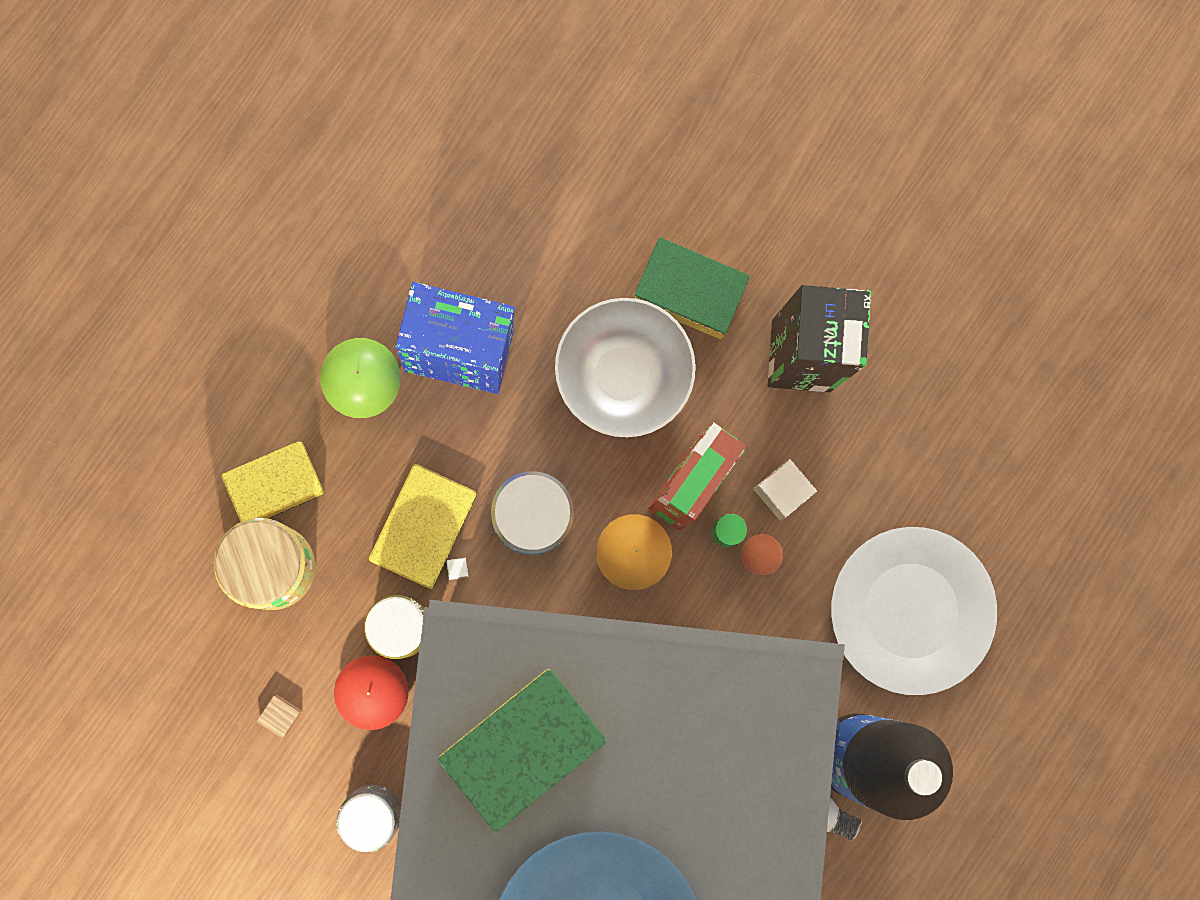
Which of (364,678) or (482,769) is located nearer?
(482,769)

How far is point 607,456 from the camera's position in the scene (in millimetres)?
1966

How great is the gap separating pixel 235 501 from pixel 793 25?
0.783 meters

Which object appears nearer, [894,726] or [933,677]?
[894,726]

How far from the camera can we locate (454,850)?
4.601 feet

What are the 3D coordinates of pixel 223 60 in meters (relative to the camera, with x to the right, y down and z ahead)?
(-0.400, -0.414, 1.987)

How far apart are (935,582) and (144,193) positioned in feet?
3.041

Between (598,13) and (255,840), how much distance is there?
0.941m

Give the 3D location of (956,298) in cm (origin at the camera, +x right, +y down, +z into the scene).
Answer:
(38.2, -16.2, 200.3)

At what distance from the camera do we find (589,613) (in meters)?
1.948

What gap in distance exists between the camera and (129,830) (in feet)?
6.238

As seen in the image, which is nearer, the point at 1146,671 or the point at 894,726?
the point at 894,726

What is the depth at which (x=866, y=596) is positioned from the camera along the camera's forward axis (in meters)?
1.961

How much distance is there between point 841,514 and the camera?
6.472 feet

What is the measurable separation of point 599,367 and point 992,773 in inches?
23.26

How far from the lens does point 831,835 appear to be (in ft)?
6.359

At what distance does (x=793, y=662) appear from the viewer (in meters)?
1.430
